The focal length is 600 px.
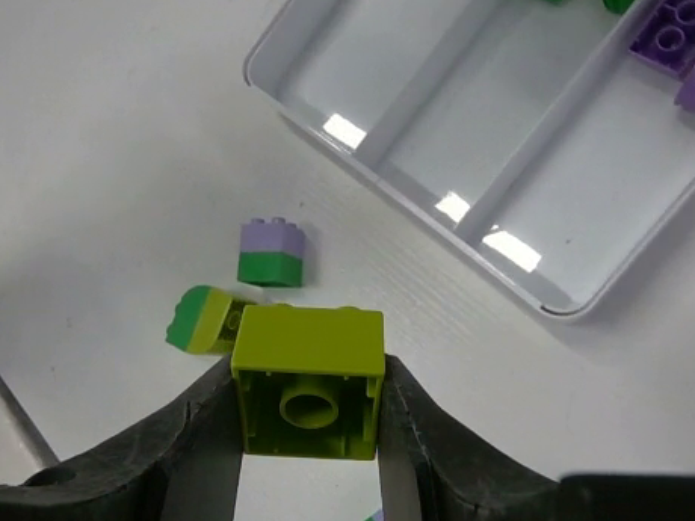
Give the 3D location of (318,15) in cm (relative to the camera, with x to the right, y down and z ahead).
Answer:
(-2.1, -17.0, 42.2)

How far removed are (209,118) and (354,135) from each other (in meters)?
0.125

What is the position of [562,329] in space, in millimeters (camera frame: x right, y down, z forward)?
(122, 40, 337)

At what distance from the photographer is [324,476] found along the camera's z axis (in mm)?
374

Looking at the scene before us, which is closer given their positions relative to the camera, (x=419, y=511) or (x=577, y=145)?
(x=419, y=511)

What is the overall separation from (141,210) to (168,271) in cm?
5.8

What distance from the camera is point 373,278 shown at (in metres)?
0.385

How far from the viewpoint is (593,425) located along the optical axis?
323 mm

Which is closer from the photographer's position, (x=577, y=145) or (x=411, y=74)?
(x=577, y=145)

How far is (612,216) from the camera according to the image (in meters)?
0.335

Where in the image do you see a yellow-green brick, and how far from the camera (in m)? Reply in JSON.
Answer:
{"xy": [308, 384], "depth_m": 0.126}

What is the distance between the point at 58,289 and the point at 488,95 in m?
0.369

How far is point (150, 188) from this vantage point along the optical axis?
46.7cm

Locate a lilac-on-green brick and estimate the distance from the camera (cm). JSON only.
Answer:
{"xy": [272, 254], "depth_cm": 38.1}

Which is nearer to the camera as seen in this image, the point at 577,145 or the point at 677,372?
the point at 677,372

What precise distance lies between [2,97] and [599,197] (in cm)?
52.6

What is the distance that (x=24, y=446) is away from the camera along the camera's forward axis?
1.529 ft

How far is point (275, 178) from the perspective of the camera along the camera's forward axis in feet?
1.397

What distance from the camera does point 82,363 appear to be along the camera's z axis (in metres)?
0.464
